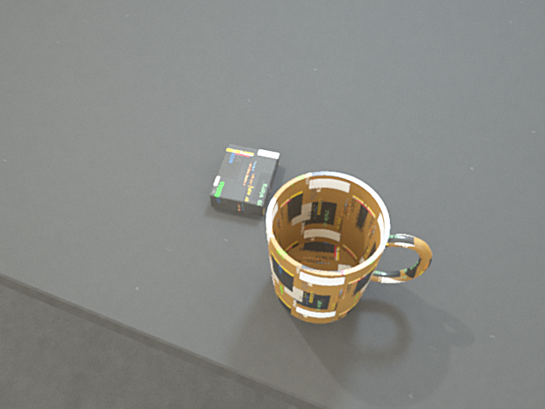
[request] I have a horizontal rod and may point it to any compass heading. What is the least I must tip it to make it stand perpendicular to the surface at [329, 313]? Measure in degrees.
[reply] 5
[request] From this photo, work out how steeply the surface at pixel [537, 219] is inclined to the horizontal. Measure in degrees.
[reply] 0
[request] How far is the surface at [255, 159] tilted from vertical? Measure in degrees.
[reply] 90
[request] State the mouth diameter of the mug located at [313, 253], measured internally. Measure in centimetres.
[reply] 8.7
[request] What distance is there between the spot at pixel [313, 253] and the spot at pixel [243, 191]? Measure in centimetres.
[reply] 9.1
